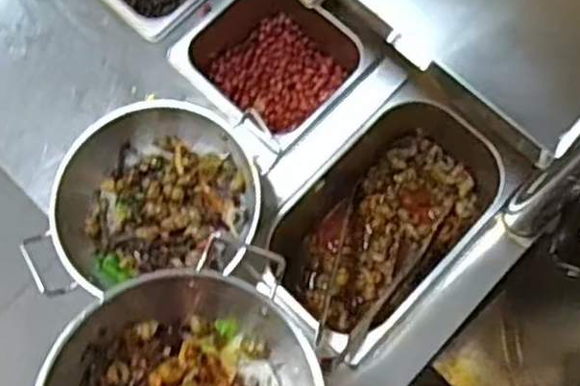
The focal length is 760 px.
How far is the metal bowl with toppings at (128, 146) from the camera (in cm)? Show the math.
Endpoints: (20, 250), (258, 167)
True span ≈ 23.5 cm
Apparent span = √((258 − 20)² + (250 − 167)²) = 252 px
Distance from the camera = focal length × true span / apparent span = 760 × 23.5 / 252 = 70.9 cm
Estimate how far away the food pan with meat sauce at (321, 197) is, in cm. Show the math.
Endpoints: (469, 123), (289, 315)
True span ≈ 26.2 cm
Apparent span = √((469 − 289)² + (315 − 123)²) = 263 px
Distance from the camera = focal length × true span / apparent span = 760 × 26.2 / 263 = 75.7 cm
